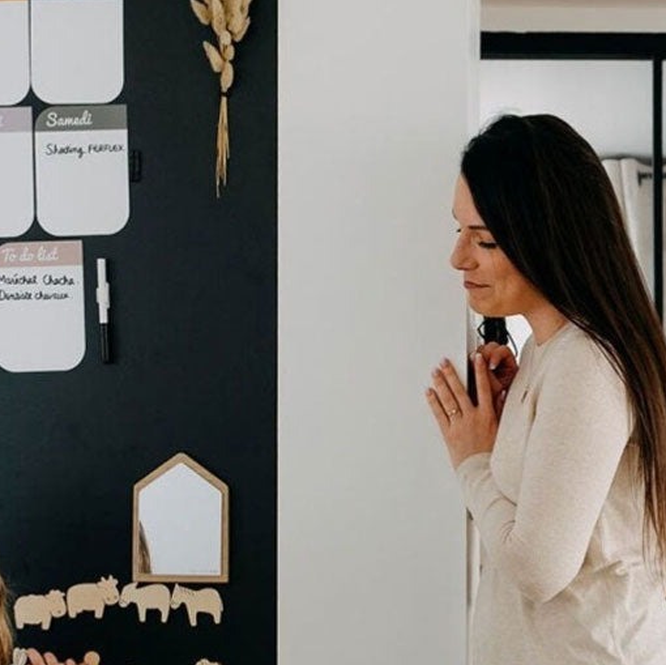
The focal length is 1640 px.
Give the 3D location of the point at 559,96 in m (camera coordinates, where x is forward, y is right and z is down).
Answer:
(4.07, 0.56, -0.58)

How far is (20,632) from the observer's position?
229 centimetres

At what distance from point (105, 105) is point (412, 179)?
1.46ft

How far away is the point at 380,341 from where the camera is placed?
2.30m

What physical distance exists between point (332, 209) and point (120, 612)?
2.09 feet

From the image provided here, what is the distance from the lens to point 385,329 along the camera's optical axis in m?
2.30

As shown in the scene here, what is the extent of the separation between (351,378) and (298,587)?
0.99 feet

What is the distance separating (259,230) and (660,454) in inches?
27.2

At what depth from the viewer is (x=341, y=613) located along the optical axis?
229 cm

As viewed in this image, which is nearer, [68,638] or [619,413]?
[619,413]

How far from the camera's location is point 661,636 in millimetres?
1920

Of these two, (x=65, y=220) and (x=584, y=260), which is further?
(x=65, y=220)

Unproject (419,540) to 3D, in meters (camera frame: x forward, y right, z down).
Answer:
(2.29, 0.12, 0.29)

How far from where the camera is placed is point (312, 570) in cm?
229

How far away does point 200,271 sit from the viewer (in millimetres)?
2304

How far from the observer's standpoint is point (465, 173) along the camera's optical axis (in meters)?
2.03

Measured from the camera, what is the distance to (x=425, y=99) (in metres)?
2.30

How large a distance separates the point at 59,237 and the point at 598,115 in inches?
82.6

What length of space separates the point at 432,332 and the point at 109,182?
500mm

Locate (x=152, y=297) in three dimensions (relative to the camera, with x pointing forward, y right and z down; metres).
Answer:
(2.30, -0.25, -0.05)
